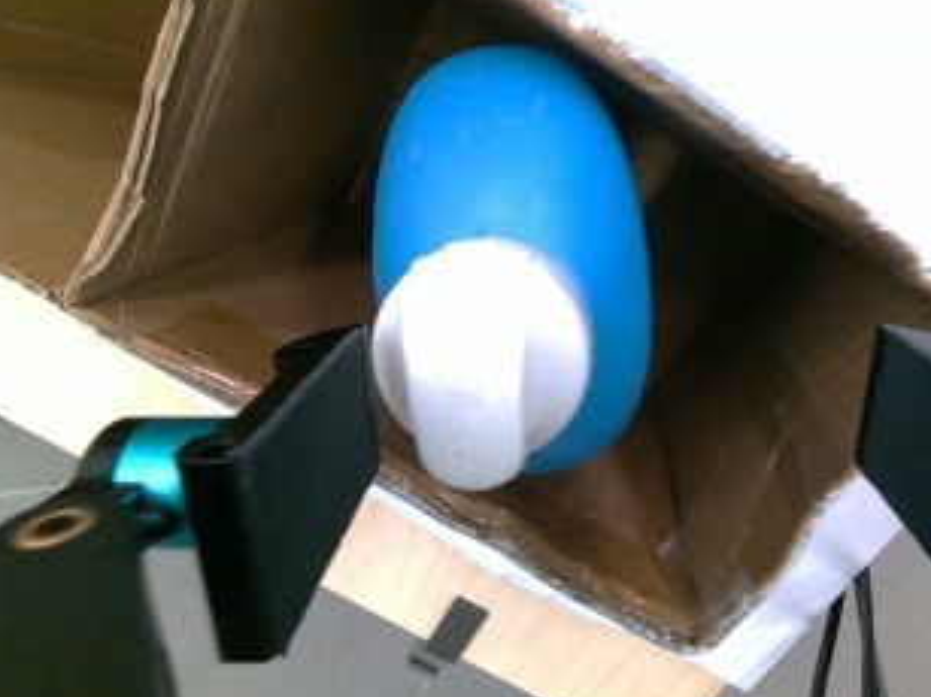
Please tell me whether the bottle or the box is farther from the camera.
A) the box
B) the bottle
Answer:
A)
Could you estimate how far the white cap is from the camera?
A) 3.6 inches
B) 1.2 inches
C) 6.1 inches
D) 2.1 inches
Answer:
A)
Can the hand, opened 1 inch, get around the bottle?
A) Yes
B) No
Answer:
B)
